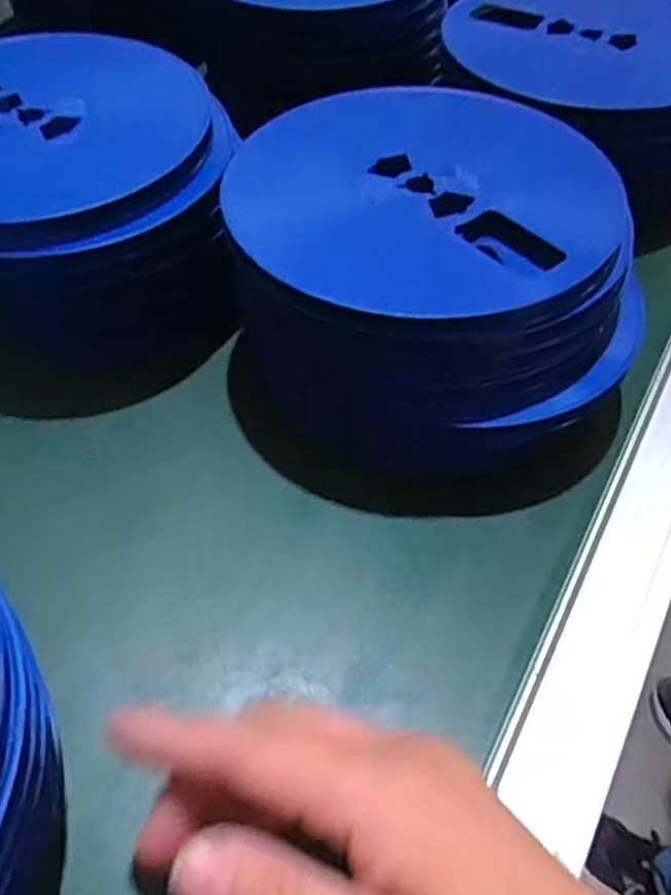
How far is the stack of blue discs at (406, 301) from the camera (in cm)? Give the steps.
Edge pixels: (238, 282), (639, 282)
Physical size ≈ 19.0 cm
Size in pixels = 639 - 238 = 401 px
Focal length ≈ 790 px
Distance = focal length * physical size / size in pixels = 790 * 19.0 / 401 = 37.4 cm
